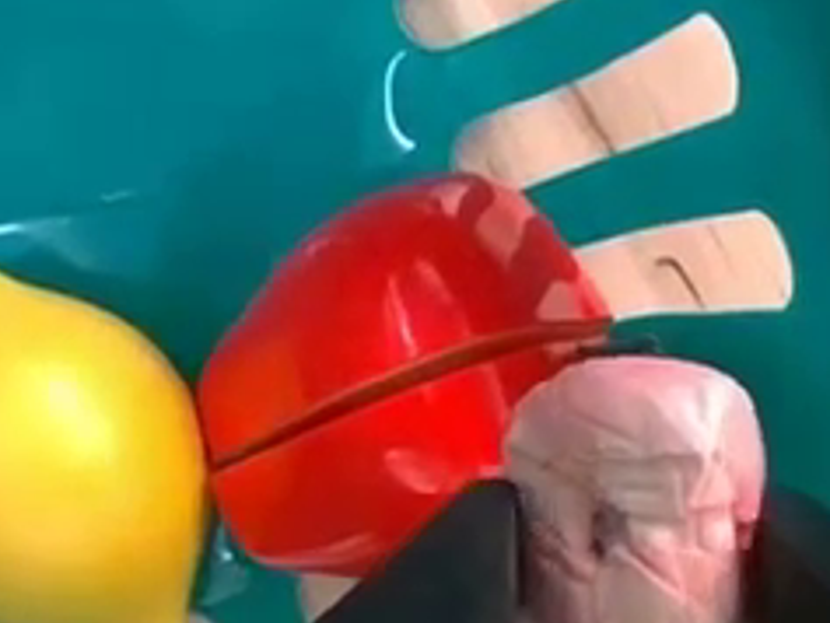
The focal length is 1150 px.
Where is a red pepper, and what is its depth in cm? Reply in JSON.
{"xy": [386, 369], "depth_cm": 14.7}
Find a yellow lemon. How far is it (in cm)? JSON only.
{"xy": [36, 467], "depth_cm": 14.9}
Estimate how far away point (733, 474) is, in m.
0.101
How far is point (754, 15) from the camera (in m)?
0.140
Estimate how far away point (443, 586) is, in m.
0.082
